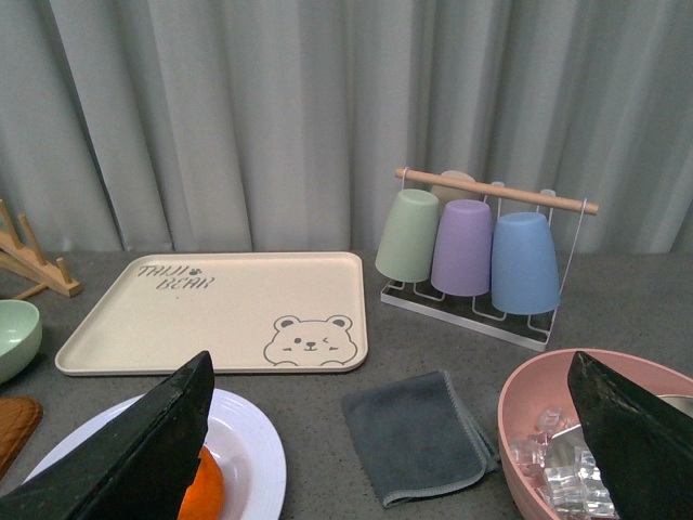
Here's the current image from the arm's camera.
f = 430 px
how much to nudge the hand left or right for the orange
4.6 in to the left, approximately.
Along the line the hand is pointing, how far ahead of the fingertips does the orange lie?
About 4.5 in along the axis.
